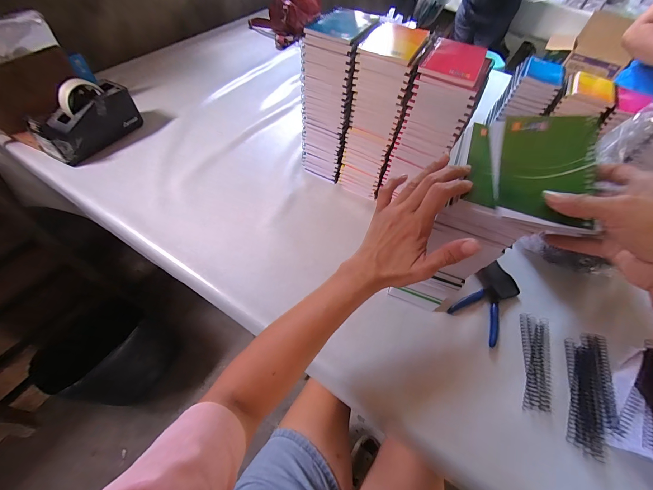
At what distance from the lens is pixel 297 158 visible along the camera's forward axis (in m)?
0.680

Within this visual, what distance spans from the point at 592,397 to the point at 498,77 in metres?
0.765

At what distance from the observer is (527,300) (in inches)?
19.44

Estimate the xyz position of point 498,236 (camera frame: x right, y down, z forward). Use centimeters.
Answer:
(16.7, -0.8, 26.9)

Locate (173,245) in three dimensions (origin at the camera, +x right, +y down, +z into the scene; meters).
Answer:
(-0.276, 0.001, 0.499)

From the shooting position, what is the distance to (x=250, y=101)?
32.70 inches

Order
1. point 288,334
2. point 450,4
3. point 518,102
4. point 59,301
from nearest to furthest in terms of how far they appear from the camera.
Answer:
point 288,334 < point 518,102 < point 59,301 < point 450,4

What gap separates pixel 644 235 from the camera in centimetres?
18.7

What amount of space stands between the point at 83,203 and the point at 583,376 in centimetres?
93.8

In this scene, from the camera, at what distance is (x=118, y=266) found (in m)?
1.097

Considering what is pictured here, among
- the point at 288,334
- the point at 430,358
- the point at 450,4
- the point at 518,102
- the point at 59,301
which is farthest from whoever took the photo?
the point at 450,4

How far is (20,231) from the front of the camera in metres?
0.877

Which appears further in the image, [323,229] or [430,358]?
[323,229]

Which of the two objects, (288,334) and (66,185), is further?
(66,185)

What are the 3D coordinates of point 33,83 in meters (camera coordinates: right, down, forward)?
(-0.671, -0.369, 0.632)

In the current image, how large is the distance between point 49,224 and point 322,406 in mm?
922

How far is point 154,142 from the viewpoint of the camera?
2.176 ft

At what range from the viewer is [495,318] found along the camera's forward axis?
1.536ft

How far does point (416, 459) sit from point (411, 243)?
1.537 ft

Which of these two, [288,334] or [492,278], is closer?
[288,334]

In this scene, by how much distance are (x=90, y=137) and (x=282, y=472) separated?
757mm

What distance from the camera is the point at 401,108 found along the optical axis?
1.453 ft

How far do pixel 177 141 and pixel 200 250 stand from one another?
1.139ft
